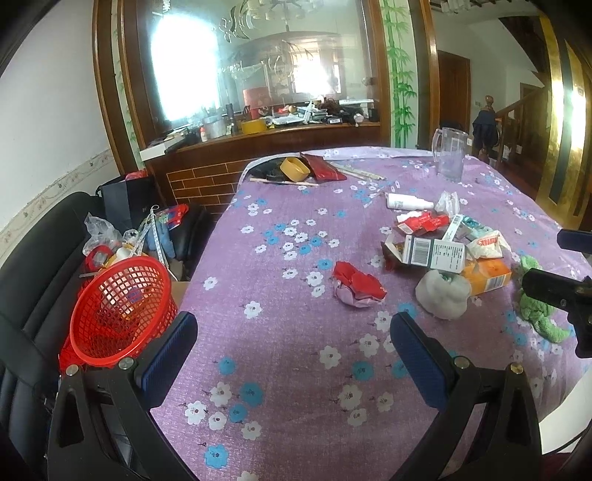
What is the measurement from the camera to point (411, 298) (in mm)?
259

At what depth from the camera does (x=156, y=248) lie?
83.7 cm

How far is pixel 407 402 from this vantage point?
0.526ft

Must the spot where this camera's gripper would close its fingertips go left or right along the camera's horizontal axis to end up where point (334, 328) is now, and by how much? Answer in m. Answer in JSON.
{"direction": "right", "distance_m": 0.046}

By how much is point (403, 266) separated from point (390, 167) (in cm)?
44.0

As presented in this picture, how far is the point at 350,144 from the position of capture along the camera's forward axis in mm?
887

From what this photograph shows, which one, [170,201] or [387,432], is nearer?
[387,432]

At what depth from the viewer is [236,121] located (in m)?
0.960

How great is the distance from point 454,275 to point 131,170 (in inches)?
64.23

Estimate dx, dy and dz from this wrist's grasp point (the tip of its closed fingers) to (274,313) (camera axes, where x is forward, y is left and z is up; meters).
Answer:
(0.141, 0.025, -0.047)

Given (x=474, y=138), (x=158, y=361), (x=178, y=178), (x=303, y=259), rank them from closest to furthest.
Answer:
1. (x=158, y=361)
2. (x=303, y=259)
3. (x=178, y=178)
4. (x=474, y=138)

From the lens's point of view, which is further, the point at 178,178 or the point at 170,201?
the point at 170,201

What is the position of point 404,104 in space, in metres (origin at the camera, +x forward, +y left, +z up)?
(0.876, -0.549, 0.712)

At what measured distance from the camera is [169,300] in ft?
0.871

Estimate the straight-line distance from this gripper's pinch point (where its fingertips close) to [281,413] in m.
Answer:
0.129

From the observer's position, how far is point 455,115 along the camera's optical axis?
10.236 feet

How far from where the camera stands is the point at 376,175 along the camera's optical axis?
0.572 meters

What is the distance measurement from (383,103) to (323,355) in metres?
0.993

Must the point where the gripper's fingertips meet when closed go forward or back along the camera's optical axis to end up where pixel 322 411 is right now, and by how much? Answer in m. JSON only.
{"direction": "forward", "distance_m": 0.040}

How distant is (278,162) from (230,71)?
2.534ft

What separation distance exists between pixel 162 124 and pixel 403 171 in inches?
51.23

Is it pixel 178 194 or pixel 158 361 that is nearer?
pixel 158 361

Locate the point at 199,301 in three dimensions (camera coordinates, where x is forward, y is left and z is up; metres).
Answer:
(0.290, 0.131, -0.076)

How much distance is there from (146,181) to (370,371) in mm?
1296

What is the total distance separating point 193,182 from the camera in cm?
105.8

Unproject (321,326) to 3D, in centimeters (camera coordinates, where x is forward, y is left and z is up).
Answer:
(24.8, -3.1, -9.1)

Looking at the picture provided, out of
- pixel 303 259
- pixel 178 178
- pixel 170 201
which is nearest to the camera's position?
pixel 303 259
